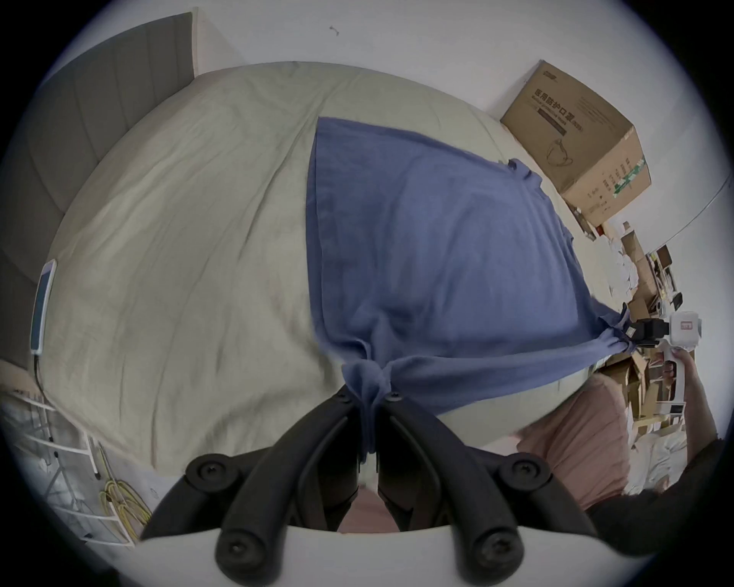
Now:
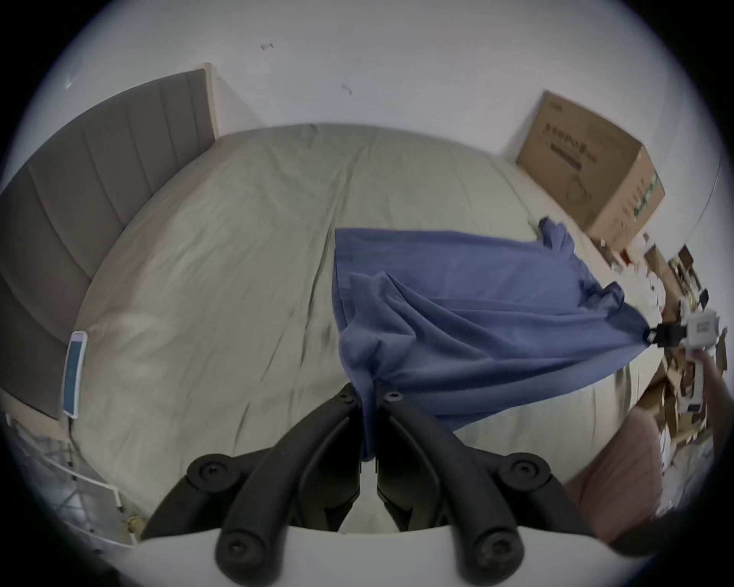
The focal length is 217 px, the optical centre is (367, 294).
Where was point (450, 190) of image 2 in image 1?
[423, 121]
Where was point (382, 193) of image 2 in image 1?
[354, 114]
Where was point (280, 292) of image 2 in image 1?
[243, 181]
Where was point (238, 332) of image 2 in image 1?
[198, 215]
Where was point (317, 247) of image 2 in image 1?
[282, 148]
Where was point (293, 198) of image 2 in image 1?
[266, 114]
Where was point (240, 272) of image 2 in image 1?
[207, 169]
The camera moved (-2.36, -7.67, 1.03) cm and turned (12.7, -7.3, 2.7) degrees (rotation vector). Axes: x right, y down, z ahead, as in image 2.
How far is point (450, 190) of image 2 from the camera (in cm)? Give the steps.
Match in image 1: (423, 121)
Lens distortion: too large to triangulate
Depth: about 45.1 cm
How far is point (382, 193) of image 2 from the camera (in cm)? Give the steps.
Match in image 1: (354, 114)
Lens distortion: too large to triangulate
Depth: about 39.5 cm
